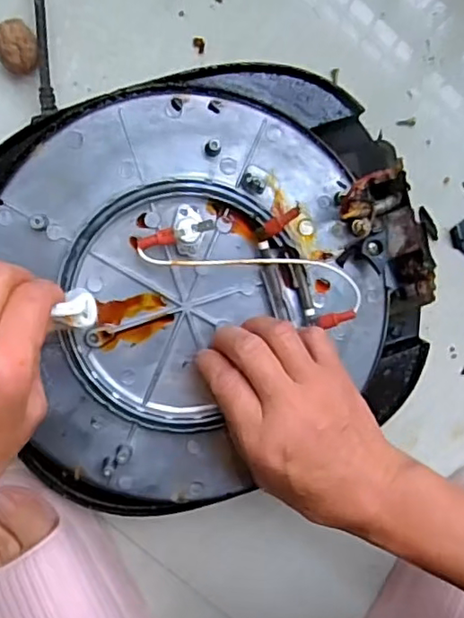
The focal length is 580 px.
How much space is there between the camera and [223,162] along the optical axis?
0.365 m

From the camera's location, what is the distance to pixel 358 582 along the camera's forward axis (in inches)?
19.49

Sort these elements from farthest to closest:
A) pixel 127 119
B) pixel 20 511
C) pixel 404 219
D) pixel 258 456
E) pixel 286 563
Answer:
1. pixel 286 563
2. pixel 20 511
3. pixel 404 219
4. pixel 127 119
5. pixel 258 456

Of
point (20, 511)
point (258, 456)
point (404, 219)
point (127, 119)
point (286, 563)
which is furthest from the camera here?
point (286, 563)

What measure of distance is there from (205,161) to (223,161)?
0.011 metres

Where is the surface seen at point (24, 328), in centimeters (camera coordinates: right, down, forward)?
(-9.7, 0.9, 27.3)

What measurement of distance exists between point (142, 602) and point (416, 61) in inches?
18.89

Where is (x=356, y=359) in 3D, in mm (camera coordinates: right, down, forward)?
(84, 34, 395)

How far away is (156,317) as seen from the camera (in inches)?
14.58

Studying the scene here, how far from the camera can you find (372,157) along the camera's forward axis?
403mm

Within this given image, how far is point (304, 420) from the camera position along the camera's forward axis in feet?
1.031

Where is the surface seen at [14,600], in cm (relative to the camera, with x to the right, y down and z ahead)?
(-15.8, 21.2, 42.5)

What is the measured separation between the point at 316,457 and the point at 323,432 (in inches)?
0.55

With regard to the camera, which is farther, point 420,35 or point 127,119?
point 420,35

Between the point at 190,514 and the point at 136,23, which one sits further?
the point at 190,514

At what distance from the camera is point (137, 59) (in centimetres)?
42.9

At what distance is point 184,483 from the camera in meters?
0.390

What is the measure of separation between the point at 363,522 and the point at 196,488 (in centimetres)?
11.8

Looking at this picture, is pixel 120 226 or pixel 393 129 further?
pixel 393 129

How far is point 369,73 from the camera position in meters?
0.429

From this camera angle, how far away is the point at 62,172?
0.356 metres

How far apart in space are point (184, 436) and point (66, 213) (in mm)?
162

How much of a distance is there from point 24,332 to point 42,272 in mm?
98
